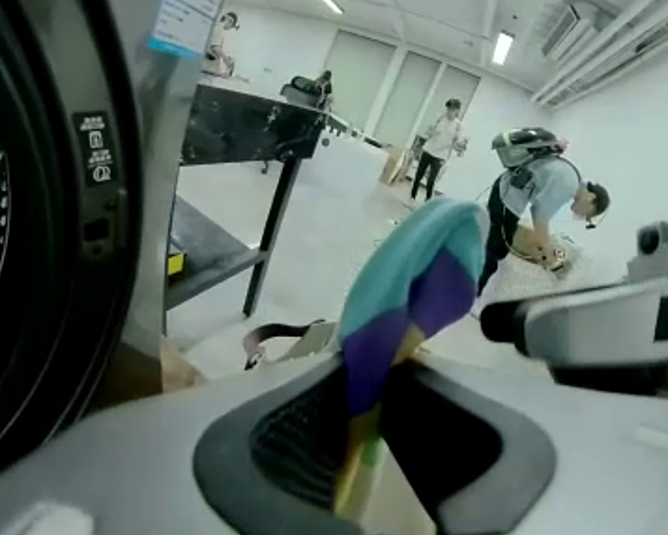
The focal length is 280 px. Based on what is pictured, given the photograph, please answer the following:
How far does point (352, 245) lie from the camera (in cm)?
212.0

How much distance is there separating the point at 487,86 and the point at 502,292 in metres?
3.913

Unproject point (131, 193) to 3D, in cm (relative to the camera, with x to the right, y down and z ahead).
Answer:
(-16.5, -5.4, 20.2)

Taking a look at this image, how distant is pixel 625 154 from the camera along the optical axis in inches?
57.90

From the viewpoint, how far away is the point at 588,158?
6.888 feet

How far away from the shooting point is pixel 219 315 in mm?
1139

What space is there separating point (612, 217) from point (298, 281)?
2294mm

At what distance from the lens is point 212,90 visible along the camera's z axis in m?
0.407

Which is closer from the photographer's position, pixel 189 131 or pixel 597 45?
pixel 189 131

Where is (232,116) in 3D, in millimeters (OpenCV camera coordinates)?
(-200, -280, 480)

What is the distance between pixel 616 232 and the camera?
141.8cm

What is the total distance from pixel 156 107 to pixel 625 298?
11.53 inches

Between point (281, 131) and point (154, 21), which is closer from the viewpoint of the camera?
point (154, 21)

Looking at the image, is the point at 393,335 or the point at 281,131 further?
the point at 281,131

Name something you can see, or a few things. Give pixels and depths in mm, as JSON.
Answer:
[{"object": "cloth", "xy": [414, 287], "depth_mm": 89}]

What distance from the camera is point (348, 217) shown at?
255.4cm

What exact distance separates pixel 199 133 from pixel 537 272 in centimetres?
220.7

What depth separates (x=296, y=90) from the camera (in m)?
2.858
